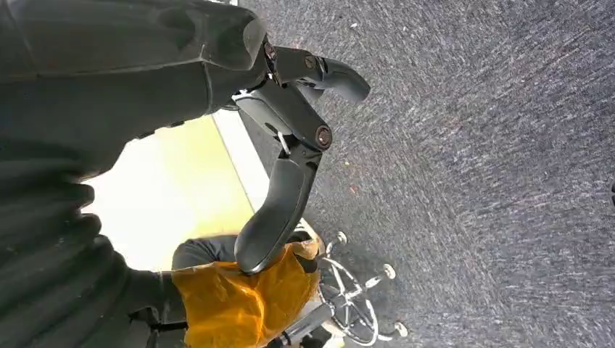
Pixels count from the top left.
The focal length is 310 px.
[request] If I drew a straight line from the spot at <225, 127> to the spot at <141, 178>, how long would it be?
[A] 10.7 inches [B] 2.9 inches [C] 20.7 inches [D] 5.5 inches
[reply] [A] 10.7 inches
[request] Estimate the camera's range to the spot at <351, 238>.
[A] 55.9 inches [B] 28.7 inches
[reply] [B] 28.7 inches
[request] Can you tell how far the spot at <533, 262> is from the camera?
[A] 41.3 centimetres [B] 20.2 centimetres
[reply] [A] 41.3 centimetres
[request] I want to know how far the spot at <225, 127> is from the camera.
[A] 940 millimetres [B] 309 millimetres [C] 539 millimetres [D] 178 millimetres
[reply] [A] 940 millimetres
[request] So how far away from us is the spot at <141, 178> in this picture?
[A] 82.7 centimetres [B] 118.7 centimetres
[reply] [A] 82.7 centimetres
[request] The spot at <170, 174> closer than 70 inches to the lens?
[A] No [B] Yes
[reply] [B] Yes
